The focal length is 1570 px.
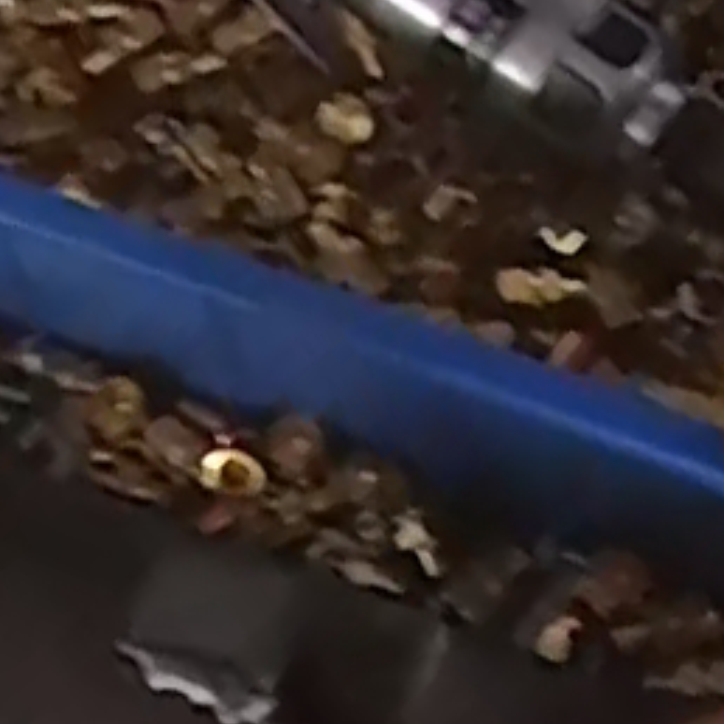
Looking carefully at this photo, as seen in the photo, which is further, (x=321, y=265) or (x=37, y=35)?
(x=37, y=35)

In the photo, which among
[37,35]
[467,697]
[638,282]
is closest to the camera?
[467,697]

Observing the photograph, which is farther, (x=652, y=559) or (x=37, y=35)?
(x=37, y=35)

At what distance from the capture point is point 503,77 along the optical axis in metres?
0.363

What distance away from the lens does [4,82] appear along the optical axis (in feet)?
1.362

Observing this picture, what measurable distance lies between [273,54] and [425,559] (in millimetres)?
139

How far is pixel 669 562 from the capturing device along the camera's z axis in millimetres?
361

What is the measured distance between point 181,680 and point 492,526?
0.260 ft

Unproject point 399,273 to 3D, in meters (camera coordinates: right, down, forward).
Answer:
(0.009, -0.022, 0.380)

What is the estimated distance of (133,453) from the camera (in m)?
0.387

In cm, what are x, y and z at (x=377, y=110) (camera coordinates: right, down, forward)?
(0.4, -6.5, 40.1)

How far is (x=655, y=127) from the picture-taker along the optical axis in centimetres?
36.4

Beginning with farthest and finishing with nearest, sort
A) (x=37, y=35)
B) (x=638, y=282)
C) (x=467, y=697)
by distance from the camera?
(x=37, y=35) > (x=638, y=282) > (x=467, y=697)

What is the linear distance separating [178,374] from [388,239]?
6.1 cm

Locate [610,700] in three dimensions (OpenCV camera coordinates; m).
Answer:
(0.055, 0.074, 0.352)

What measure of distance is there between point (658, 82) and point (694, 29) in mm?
53

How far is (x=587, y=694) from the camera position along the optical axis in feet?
1.157

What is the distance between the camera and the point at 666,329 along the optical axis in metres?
0.371

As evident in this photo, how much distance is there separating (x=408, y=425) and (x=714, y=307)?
3.05 inches

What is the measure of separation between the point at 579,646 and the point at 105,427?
0.409 ft

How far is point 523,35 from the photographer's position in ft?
1.166

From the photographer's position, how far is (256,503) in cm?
37.4
